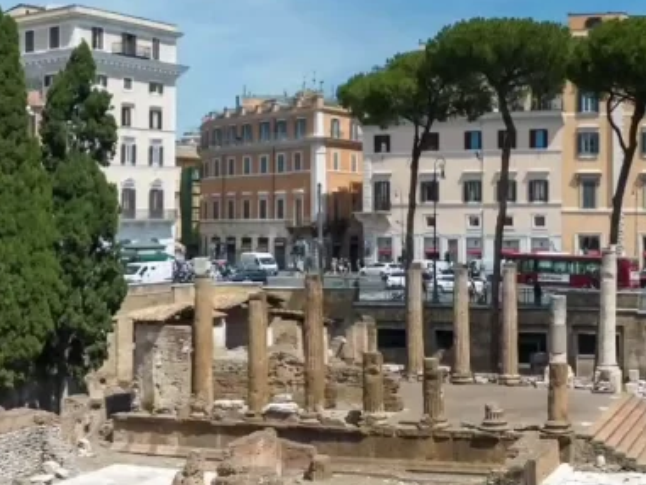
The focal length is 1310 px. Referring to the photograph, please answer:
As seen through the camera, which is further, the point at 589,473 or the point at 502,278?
the point at 502,278

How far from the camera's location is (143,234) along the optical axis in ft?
202

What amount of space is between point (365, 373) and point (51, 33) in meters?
34.1

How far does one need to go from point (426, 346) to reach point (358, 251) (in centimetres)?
2583

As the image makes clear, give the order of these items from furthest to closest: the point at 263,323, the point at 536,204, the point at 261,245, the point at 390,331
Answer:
the point at 261,245 > the point at 536,204 > the point at 390,331 > the point at 263,323

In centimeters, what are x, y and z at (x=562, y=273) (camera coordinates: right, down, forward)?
(890, 117, 4818)

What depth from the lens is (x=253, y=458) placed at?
83.2 ft

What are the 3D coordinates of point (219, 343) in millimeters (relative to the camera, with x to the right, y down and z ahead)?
(-3237, 3180, 41603)

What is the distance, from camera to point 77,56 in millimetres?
37159

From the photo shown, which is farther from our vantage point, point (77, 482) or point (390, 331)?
point (390, 331)

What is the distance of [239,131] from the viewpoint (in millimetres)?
75814

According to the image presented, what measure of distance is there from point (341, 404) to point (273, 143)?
38092 millimetres

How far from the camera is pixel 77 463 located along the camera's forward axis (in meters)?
29.7

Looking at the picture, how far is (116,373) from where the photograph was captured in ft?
137

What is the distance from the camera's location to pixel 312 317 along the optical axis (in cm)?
3327

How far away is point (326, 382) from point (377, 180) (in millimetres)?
28851

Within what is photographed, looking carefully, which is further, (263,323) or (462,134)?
(462,134)

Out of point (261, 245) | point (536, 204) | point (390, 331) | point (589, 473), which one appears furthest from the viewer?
point (261, 245)

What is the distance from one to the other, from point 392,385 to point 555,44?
15.1 meters

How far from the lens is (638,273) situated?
51.8 m

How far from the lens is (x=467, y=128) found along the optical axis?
2393 inches

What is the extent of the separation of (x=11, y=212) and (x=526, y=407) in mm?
13936

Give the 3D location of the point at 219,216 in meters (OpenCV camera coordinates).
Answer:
(-6.01, -1.53, 77.44)
